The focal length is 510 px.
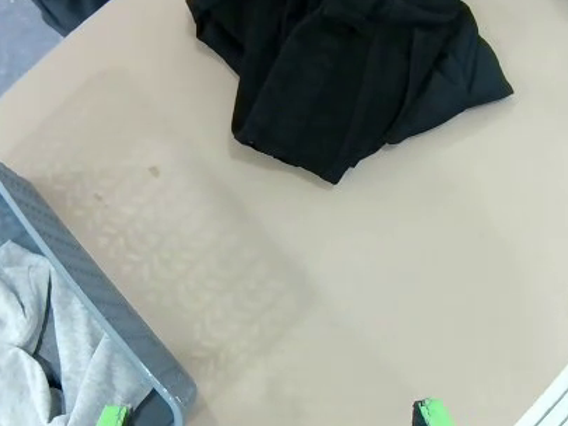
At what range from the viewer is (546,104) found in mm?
480

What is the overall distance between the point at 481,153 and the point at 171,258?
31.0 centimetres

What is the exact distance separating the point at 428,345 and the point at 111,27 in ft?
1.47

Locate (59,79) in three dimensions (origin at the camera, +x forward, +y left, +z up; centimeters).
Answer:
(48.2, 23.1, 14.3)

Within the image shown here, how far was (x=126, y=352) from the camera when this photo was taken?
31.0cm

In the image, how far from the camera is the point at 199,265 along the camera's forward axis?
0.45m

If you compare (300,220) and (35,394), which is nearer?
(35,394)

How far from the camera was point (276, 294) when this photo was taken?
0.44m

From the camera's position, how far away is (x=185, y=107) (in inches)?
18.69

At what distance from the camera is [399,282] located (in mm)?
444

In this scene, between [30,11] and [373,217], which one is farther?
[30,11]

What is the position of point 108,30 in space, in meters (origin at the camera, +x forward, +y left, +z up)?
(0.493, 0.182, 0.196)

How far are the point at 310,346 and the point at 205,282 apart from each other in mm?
109

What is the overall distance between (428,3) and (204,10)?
0.20 metres

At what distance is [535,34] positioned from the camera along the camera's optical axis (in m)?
0.50

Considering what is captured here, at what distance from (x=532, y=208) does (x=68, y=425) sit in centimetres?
45.5

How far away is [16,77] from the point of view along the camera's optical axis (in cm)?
143.0

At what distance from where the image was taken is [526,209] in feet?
1.50

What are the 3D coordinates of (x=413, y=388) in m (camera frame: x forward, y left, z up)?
(0.426, -0.117, -0.156)

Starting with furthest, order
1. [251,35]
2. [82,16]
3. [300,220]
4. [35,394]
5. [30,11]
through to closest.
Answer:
[30,11]
[82,16]
[300,220]
[251,35]
[35,394]

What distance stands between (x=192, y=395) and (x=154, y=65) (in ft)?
1.04

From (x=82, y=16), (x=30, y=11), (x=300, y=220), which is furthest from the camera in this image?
(x=30, y=11)
